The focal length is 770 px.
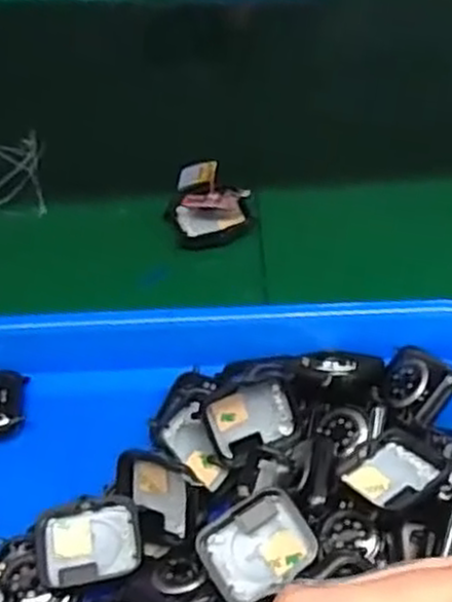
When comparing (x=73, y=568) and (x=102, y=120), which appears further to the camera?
(x=102, y=120)

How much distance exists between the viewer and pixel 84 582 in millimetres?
321

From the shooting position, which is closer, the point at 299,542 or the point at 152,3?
the point at 299,542

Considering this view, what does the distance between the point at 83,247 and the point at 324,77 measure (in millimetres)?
716

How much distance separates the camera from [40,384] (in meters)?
0.39

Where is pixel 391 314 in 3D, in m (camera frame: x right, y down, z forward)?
(0.084, 0.007, 0.383)

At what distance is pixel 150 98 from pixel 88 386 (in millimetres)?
725

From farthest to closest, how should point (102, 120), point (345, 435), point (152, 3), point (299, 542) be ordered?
point (102, 120), point (152, 3), point (345, 435), point (299, 542)

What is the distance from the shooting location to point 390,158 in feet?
3.77

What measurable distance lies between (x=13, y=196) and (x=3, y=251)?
1.29 inches

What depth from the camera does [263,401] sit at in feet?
1.16

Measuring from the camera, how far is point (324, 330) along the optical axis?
0.39m

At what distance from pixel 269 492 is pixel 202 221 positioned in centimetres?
20.1

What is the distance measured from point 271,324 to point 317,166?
79.3 cm

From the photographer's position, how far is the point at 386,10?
42.18 inches

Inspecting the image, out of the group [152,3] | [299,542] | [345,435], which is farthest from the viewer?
[152,3]

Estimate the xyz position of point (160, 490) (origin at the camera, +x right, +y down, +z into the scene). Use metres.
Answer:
(-0.029, 0.085, 0.340)

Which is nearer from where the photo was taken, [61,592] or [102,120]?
[61,592]

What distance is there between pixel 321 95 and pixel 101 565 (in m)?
0.90

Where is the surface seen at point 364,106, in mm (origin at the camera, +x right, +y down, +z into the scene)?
(199, -272, 1122)

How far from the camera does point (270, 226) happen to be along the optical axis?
1.519ft

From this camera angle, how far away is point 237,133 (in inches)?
43.19

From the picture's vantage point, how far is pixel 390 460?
12.98 inches
